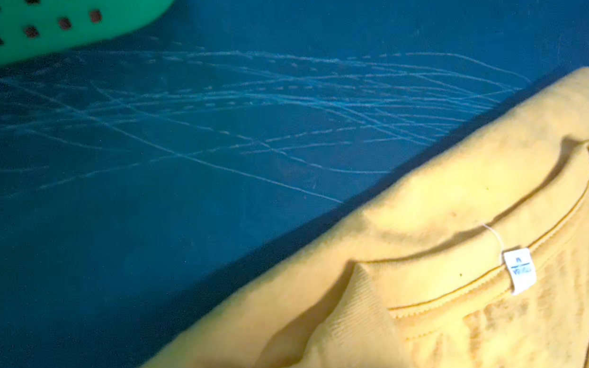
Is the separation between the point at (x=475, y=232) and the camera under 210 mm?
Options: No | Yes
Yes
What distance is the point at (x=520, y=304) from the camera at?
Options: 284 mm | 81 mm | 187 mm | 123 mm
123 mm
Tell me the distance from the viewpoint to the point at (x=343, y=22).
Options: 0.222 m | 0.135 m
0.135 m
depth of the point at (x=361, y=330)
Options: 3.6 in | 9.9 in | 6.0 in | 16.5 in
3.6 in
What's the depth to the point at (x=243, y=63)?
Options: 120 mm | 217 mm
120 mm
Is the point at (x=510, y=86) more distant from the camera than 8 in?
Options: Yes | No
No
